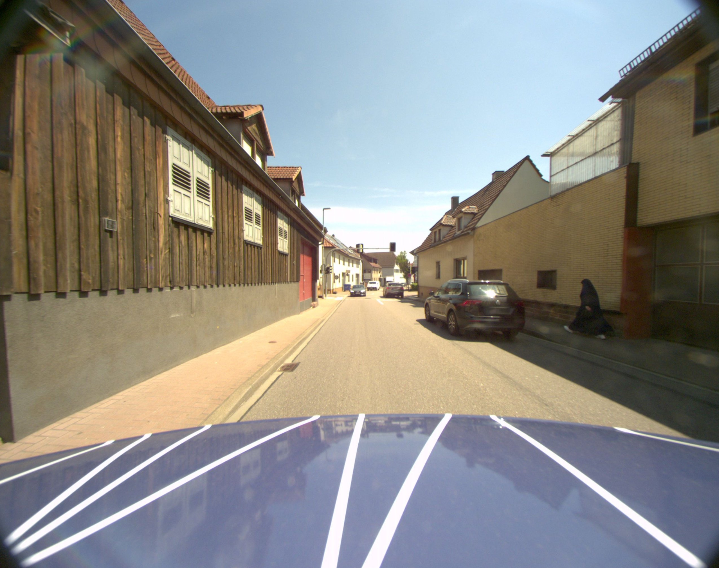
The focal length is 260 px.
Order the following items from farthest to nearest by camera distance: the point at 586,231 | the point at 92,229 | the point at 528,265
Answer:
the point at 528,265, the point at 586,231, the point at 92,229

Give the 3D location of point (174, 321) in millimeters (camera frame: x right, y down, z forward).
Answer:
(-3043, 626, 4243)

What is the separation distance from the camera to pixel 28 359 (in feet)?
8.00

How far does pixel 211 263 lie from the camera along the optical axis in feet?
17.1

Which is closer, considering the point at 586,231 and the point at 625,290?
the point at 625,290

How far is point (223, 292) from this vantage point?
18.8 ft

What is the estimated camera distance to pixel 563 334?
304 inches

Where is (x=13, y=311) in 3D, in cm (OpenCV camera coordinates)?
(-309, 24, 232)

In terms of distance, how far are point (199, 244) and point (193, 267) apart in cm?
47

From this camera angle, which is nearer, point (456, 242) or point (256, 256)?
point (256, 256)

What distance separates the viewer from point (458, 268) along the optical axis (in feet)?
58.2

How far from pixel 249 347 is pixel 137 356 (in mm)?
2755

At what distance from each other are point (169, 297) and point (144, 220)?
1207 millimetres

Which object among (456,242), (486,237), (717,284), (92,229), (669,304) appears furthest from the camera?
(456,242)

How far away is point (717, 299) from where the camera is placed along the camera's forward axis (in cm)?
509

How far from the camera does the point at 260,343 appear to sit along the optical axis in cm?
665

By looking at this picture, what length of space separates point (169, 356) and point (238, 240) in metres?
3.09

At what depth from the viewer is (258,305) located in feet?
24.5

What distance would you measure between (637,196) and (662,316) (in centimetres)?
293

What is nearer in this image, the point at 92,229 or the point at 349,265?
the point at 92,229

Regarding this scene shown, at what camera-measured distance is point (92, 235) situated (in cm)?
294

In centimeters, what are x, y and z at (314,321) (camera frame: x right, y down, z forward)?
(-183, 156, 1057)

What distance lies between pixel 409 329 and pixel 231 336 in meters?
5.55
